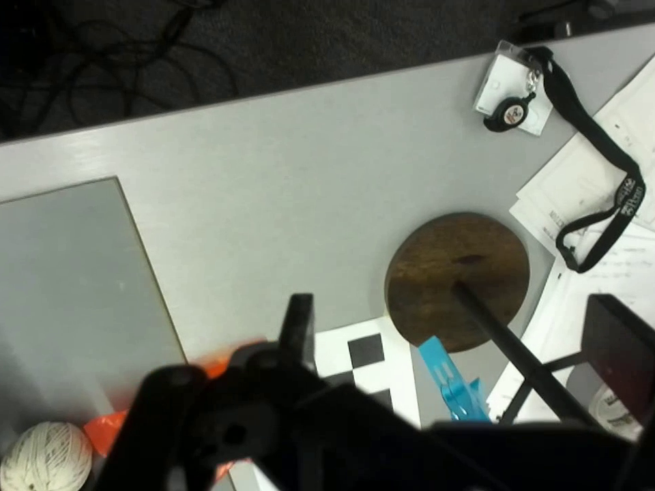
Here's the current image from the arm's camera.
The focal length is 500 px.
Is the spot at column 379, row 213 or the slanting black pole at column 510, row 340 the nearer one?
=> The slanting black pole at column 510, row 340
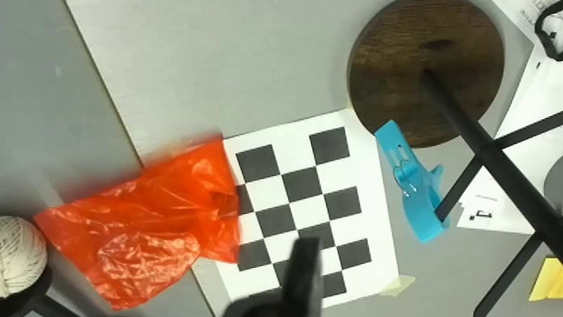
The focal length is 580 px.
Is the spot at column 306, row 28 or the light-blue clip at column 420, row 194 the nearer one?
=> The light-blue clip at column 420, row 194
